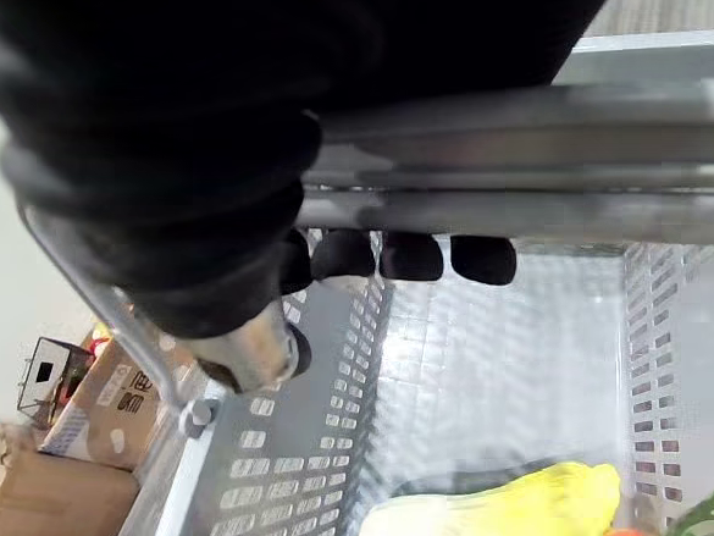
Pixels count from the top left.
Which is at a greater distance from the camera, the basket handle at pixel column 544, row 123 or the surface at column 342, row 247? The surface at column 342, row 247
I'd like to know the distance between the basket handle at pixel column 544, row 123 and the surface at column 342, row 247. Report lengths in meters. About 0.058 m
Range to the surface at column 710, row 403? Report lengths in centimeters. About 18.4 cm
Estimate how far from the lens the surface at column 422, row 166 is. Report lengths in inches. About 3.1 in
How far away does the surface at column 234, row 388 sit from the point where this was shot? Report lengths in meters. About 0.090 m
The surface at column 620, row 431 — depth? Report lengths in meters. About 0.269 m
